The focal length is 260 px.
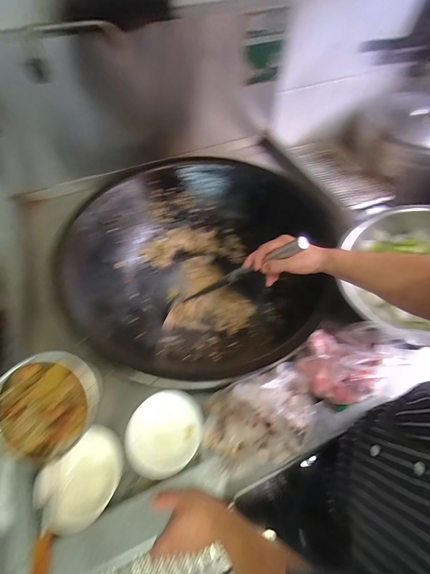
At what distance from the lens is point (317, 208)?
3.127 ft

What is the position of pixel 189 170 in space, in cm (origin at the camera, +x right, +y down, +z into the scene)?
(-9.9, -44.8, 102.2)

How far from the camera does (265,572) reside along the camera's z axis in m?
0.332

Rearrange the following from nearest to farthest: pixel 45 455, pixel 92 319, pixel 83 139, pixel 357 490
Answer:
1. pixel 357 490
2. pixel 45 455
3. pixel 92 319
4. pixel 83 139

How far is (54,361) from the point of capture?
1.726ft

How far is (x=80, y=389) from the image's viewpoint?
1.748ft

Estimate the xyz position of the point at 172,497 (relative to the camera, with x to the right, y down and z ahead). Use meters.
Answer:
(-0.075, 0.376, 0.473)

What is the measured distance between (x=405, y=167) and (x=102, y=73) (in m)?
1.266

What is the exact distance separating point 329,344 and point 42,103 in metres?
1.414

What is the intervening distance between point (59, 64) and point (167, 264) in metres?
0.828

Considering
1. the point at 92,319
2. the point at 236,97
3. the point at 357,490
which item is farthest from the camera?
the point at 236,97

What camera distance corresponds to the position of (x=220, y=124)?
44.43 inches

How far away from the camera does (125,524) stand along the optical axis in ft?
1.541

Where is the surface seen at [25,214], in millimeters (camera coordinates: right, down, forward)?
(-729, -278, 1018)

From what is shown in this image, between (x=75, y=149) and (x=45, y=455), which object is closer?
(x=45, y=455)

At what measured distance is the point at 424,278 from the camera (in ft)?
1.370

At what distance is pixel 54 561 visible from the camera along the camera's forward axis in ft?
1.397

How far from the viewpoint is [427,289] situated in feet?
1.370

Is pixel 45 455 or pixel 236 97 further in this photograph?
pixel 236 97

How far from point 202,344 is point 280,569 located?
1.739 feet

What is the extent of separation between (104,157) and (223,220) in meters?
0.683

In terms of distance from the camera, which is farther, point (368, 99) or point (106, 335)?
point (368, 99)

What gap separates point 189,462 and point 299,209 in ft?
2.865
